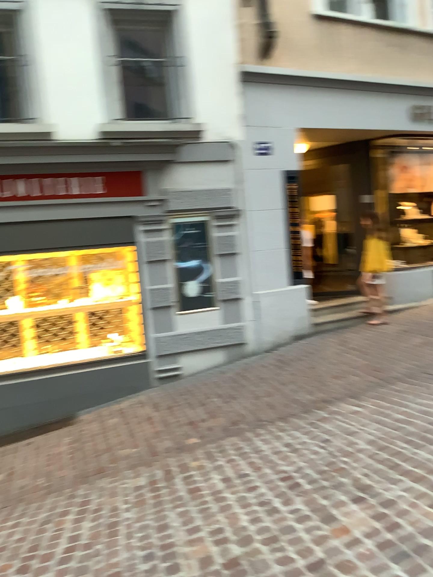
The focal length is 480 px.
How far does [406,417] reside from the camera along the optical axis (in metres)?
3.46

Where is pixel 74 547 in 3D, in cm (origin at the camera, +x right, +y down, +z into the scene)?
(-80, 151, 273)

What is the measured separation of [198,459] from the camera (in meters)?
3.51

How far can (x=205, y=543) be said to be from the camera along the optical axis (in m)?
2.51

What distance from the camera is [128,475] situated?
11.6 ft

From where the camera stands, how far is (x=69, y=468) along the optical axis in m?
3.86

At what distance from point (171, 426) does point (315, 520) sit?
192 centimetres

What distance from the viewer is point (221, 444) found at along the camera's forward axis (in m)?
3.72

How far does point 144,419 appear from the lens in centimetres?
437

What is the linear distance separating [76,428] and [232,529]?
234cm

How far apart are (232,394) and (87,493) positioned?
1.67 meters

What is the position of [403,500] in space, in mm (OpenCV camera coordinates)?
(993, 1152, 2535)

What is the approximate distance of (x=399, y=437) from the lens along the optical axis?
3.20 meters

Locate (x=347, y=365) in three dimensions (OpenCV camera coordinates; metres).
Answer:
(1.35, 0.85, 4.92)

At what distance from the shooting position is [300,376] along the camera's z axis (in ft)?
15.6
